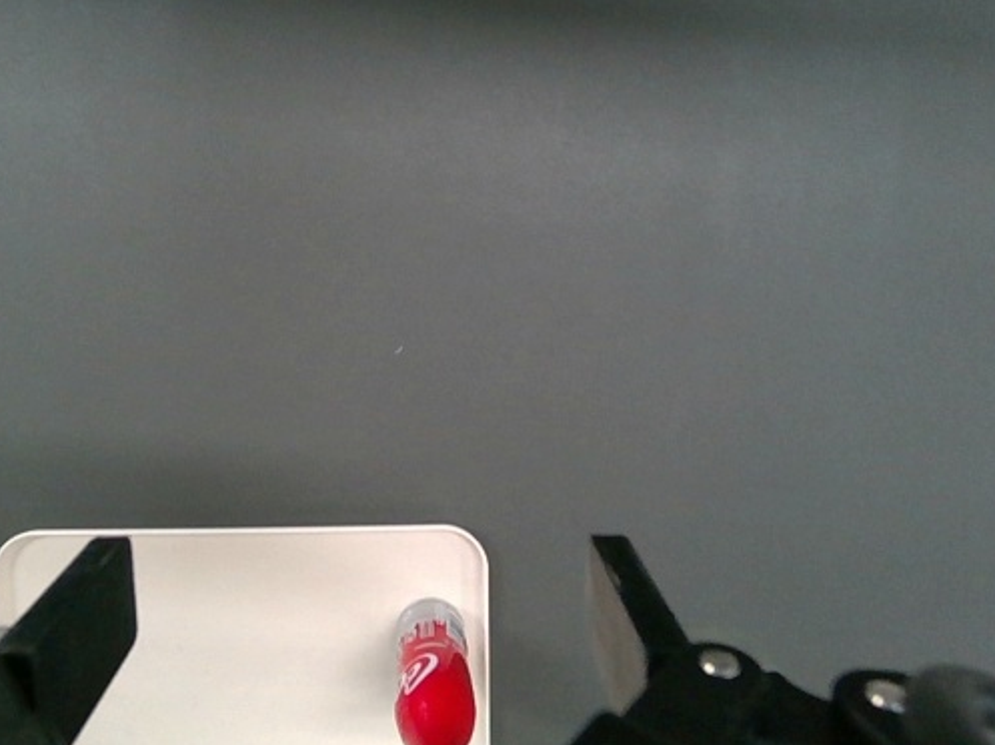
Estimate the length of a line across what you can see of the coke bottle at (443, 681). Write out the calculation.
Physical span ≈ 4.7 cm
Edges: (399, 681), (471, 681)
Span in the image = 471 - 399 = 72 px
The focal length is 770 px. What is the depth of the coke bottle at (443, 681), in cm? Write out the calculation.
Depth = focal length · physical span / span in the image = 770 · 4.7 / 72 = 50.3 cm
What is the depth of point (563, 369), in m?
0.588
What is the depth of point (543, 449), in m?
0.591
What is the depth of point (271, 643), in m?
0.596
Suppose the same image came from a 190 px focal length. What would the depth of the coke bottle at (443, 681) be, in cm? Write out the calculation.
Depth = focal length · physical span / span in the image = 190 · 4.7 / 72 = 12.4 cm
